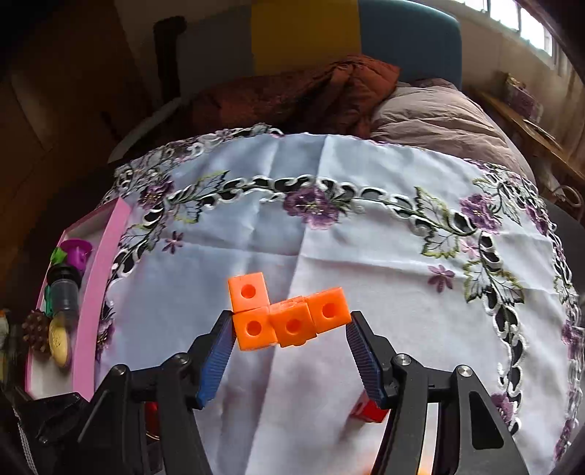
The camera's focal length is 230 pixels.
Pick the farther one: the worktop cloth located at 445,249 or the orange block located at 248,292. The worktop cloth.
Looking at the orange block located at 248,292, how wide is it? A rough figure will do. 2 centimeters
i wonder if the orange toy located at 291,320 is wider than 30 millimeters No.
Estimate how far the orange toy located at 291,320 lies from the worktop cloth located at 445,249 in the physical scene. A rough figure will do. About 17 centimeters.
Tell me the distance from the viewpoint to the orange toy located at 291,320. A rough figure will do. Looks like 10 centimeters.
